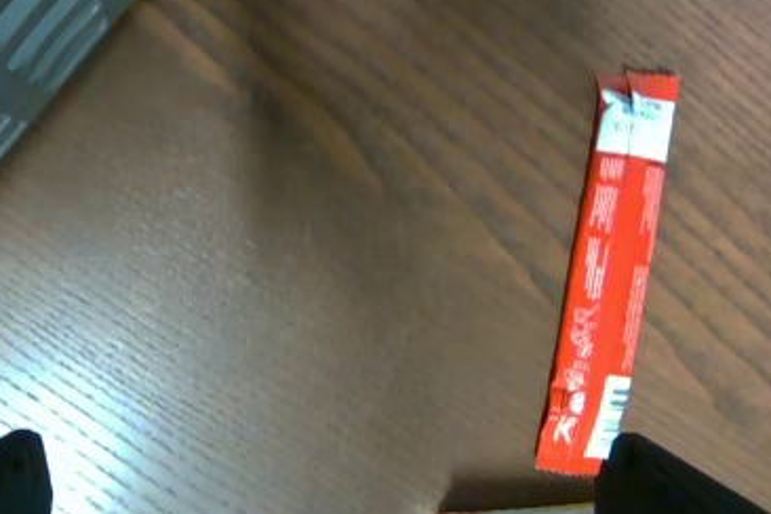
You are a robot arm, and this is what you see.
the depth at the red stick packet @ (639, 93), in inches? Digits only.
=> 10.3
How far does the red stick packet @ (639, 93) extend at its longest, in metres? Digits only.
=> 0.156
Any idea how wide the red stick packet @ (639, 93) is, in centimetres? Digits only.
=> 2.9
